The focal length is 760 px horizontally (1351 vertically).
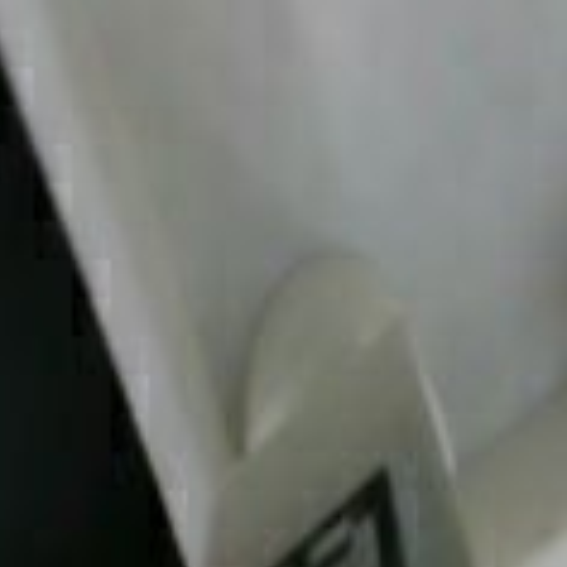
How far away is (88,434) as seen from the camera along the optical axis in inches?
5.70

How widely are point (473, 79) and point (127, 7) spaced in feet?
0.200

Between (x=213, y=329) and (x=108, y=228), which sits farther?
(x=213, y=329)

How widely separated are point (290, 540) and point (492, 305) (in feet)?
0.229

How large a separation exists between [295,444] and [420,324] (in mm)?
48

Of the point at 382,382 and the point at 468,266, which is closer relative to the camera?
the point at 382,382

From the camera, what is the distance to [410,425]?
8.7 cm

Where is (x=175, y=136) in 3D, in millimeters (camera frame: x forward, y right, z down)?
(137, -19, -14)

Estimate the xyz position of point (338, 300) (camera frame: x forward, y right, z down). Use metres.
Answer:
(0.135, 0.010, 0.002)

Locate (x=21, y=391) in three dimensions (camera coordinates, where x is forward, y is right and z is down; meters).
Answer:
(0.143, -0.047, 0.011)

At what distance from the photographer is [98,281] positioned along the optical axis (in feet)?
0.371

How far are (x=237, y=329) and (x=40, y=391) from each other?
36 millimetres

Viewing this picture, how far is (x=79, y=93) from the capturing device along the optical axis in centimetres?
11.4

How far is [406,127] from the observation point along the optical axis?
0.138m

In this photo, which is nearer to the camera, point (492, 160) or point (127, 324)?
point (127, 324)

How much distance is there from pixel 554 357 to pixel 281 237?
5.6 centimetres

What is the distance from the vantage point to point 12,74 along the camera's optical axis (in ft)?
0.356

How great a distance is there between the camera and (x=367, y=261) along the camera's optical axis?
142 mm

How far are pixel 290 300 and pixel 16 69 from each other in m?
0.051

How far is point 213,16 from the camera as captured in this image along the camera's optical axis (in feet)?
0.439

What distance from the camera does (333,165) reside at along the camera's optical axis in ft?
0.455
